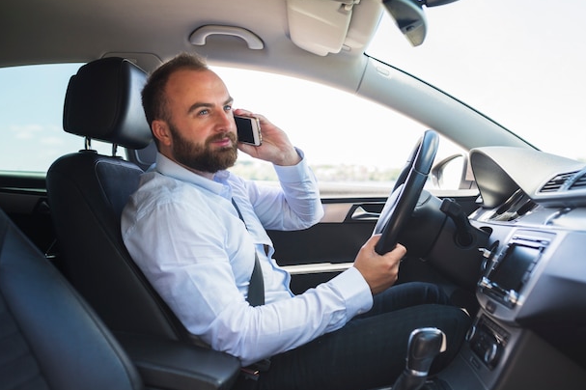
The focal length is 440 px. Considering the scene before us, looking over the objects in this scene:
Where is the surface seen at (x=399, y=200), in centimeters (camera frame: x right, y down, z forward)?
(30, 1, 123)

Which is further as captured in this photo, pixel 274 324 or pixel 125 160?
pixel 125 160

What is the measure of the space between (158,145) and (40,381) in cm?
81

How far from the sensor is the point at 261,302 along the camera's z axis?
1.33 meters

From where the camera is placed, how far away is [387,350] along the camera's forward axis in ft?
4.22

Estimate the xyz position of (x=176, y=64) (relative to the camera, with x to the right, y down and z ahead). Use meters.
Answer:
(-0.39, -0.44, 1.48)

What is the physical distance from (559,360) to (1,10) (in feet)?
7.82

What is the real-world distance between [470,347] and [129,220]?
1.08 meters

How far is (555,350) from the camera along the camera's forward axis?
1174 millimetres

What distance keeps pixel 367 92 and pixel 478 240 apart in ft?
2.87

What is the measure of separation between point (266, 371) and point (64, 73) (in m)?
1.90

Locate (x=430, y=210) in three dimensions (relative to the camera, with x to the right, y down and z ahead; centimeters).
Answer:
(46, 5, 150)

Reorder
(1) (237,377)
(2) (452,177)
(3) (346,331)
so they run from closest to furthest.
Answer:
(1) (237,377)
(3) (346,331)
(2) (452,177)

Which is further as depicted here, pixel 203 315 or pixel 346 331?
pixel 346 331

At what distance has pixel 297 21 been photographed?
170cm

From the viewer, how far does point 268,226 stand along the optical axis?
1.94m

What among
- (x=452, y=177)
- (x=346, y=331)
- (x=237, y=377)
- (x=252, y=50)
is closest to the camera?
(x=237, y=377)

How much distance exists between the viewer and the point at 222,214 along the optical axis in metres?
1.36

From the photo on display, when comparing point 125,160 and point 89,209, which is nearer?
point 89,209

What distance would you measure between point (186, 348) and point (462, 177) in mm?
1765

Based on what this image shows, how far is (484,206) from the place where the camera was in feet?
6.44

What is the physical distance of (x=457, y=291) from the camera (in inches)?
69.4

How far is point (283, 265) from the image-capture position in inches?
86.5
